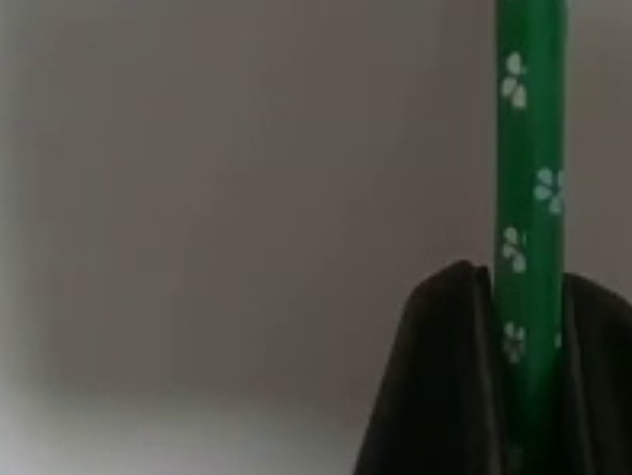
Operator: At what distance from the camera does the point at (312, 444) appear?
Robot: Depth: 13.7 centimetres.
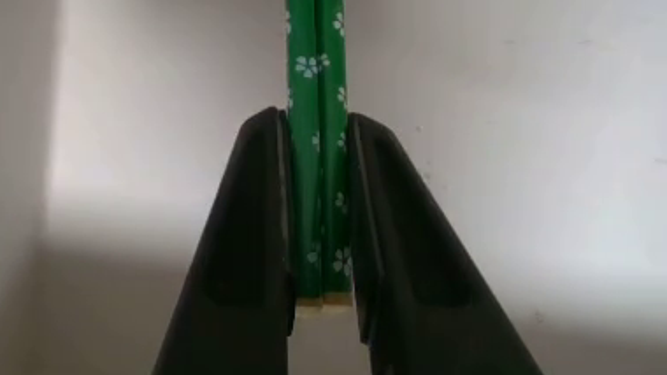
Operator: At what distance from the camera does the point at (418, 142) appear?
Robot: Depth: 21.1 centimetres.
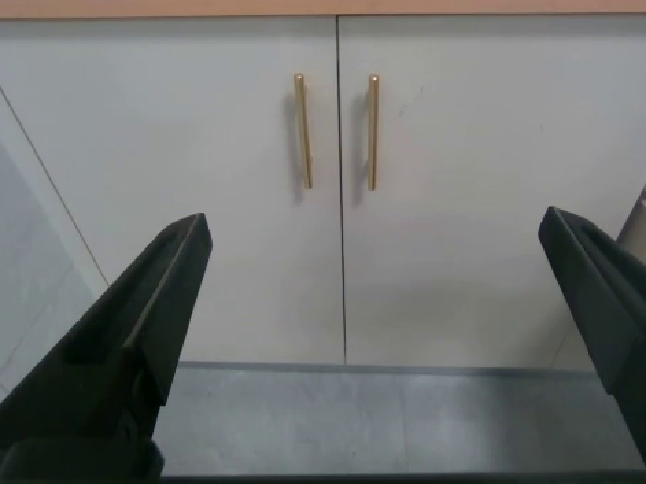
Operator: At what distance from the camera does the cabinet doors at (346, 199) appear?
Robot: Depth: 55.7 centimetres.
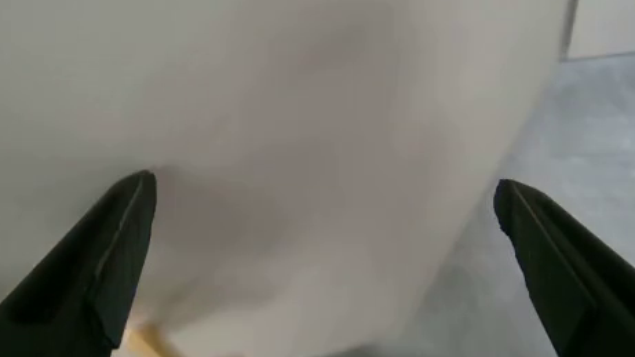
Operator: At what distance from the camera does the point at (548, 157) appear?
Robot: Depth: 60.4 centimetres.
